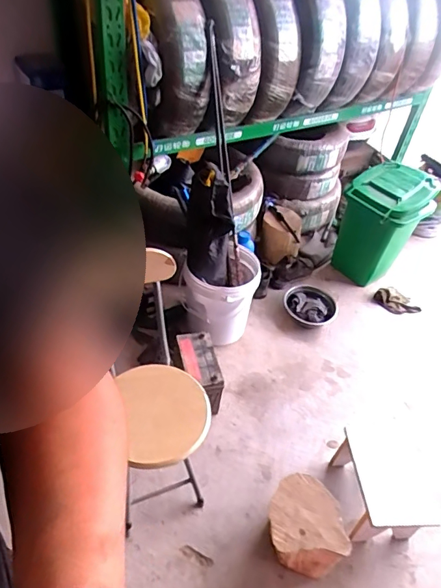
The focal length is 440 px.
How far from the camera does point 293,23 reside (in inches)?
52.82

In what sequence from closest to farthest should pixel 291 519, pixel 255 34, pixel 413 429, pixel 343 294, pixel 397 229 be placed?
pixel 291 519
pixel 255 34
pixel 413 429
pixel 397 229
pixel 343 294

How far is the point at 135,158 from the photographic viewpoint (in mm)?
1616

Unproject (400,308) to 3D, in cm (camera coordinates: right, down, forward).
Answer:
(83.5, 6.8, 205.4)

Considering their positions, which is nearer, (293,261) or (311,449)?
(311,449)

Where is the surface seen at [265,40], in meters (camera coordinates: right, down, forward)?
(0.148, -0.842, 1.465)

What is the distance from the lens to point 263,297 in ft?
6.662

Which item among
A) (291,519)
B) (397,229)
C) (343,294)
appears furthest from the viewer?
(343,294)

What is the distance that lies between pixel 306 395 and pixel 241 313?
404 mm

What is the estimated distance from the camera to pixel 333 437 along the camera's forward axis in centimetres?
154.5

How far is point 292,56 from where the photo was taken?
1.460 m

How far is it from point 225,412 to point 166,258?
0.710 metres

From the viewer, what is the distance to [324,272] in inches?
85.57

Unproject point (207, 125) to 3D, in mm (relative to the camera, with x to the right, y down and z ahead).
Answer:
(-51, -644, 1687)

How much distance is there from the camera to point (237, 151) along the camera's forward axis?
2.058 m

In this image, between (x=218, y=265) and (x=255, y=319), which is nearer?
(x=218, y=265)

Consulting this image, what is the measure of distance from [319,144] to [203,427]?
4.787 ft

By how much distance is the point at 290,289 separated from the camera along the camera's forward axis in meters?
2.020

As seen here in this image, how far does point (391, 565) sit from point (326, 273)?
1245 mm

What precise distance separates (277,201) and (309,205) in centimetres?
25.1

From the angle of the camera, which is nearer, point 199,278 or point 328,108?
point 199,278

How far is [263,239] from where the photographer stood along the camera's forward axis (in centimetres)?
219.8

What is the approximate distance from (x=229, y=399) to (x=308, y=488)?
0.459m
